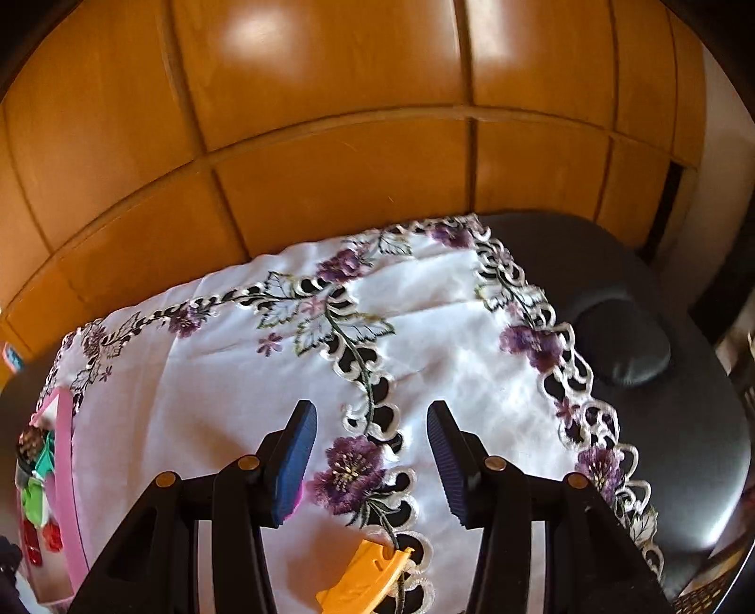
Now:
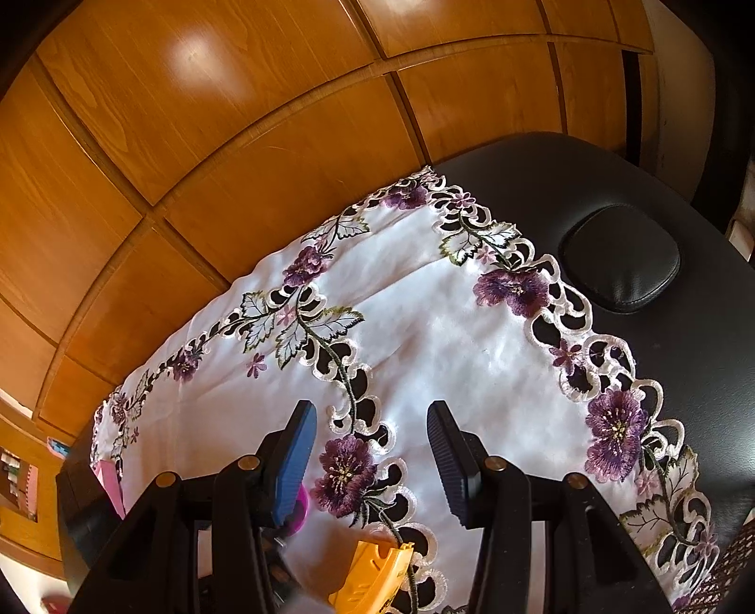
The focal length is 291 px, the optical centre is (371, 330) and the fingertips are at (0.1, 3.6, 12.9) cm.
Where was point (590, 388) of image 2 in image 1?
[581, 441]
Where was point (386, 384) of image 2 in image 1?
[408, 397]
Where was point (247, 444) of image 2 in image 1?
[243, 417]
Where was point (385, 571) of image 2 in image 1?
[389, 572]
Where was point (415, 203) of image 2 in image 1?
[458, 244]
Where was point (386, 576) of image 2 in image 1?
[389, 578]
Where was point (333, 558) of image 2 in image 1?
[322, 554]
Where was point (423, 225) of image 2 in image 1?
[463, 266]
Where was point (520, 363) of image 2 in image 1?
[529, 408]
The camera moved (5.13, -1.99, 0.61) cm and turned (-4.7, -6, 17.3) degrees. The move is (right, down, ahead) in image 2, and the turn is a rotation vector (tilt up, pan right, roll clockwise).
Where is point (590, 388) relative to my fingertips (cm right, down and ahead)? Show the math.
Match in image 1: (581, 441)
Lens distortion: too large to triangulate
Depth by eye ≈ 14.7 cm
Right of the camera ≈ 14.2 cm
Down from the camera ≈ 3.8 cm
From the fingertips = (right, down, depth) - fingertips = (14.2, 3.8, 14.7) - (0.1, 3.6, 12.9) = (14.1, 0.2, 1.8) cm
Would the fingertips close on that exact spot? no
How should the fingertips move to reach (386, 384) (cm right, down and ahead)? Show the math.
Match in image 1: (408, 397)
Lens distortion: small
Corrected for the turn = (408, 397) rotated by (4.7, 6, -17.3) degrees = (453, 355)
Shift in x = 453 - 386 = 67 px
Pixels from centre = 453 - 371 = 82 px
Depth = (focal length × move right - pixels from centre × move ahead) / shift = (291 × 5.13 - 82 × 0.61) / 67 = (1492.83 - 50.02) / 67 = 1442.81 / 67 = 21.5 cm
Right of the camera = (x - centre x) × depth / focal length = (386 - 371) × 21.5 / 291 = 1.1 cm
Down from the camera = (y - centre y) × depth / focal length = (384 - 330) × 21.5 / 291 = 4.0 cm
From the fingertips = (right, down, depth) - fingertips = (1.1, 4.0, 21.5) - (0.1, 3.6, 12.9) = (1.0, 0.4, 8.6) cm
Would the fingertips close on that exact spot? no
